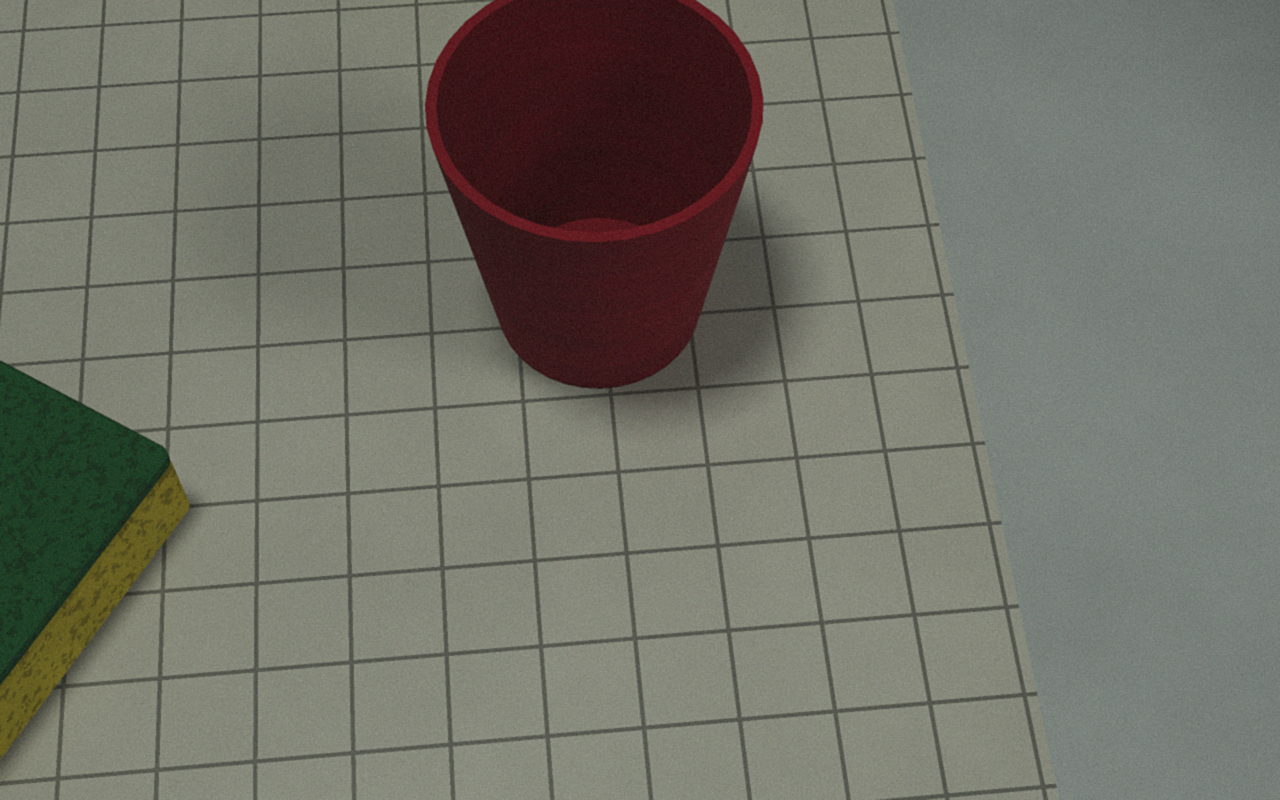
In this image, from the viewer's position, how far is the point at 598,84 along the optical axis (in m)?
0.549

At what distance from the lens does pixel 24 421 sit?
52.2 cm

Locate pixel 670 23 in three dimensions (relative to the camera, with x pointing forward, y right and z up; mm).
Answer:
(524, 8, 103)

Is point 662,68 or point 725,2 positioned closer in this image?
point 662,68

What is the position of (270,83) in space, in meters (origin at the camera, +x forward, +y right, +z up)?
(0.624, -0.121, 0.103)

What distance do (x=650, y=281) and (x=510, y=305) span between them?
0.160 ft

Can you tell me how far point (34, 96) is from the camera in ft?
2.035

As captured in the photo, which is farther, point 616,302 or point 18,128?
point 18,128

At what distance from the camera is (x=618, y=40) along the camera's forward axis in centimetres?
53.5

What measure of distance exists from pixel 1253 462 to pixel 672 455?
6.68 inches

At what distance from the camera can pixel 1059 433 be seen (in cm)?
56.2

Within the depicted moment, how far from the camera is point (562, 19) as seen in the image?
0.529m

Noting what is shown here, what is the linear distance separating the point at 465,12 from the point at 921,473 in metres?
0.223

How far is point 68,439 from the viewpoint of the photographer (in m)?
0.519

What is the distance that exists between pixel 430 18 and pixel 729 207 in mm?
182

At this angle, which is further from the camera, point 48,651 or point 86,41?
point 86,41

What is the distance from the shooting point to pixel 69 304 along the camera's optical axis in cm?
58.1

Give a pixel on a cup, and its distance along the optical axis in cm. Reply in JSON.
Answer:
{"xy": [595, 161], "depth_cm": 57.4}
